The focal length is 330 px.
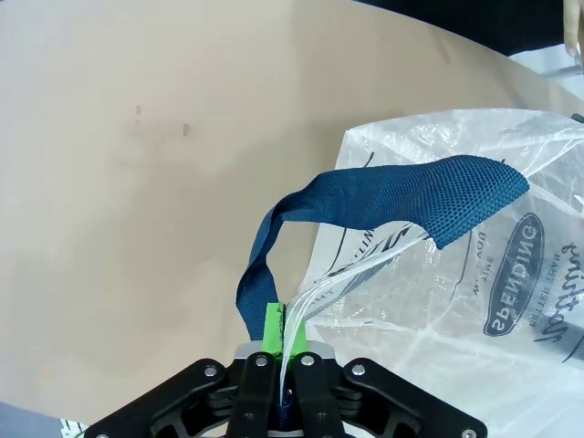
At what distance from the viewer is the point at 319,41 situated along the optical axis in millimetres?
353

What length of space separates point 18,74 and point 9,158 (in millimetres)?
103

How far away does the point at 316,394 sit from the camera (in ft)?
0.27

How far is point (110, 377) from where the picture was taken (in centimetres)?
35.0

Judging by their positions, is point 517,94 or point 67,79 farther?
point 517,94

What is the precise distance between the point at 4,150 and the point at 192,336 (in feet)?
1.06

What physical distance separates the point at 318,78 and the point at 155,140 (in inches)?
7.79

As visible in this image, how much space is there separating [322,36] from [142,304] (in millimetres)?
380

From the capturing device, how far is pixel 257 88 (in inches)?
13.61

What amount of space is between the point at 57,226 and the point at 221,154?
20.3cm

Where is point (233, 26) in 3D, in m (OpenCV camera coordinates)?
(-0.059, -0.228, 0.327)

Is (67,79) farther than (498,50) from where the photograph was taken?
No

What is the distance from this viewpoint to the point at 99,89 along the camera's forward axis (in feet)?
0.99

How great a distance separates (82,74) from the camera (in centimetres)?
29.2

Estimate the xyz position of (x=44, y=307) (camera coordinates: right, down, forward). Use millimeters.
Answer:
(-289, 97, 316)

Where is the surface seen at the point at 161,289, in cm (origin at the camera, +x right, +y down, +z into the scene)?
(-14.1, 7.2, 35.4)

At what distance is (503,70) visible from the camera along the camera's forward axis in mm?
424

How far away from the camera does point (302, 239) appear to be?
0.38m

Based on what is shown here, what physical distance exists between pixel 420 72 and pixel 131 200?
1.283 feet

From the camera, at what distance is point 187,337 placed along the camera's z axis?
366 mm
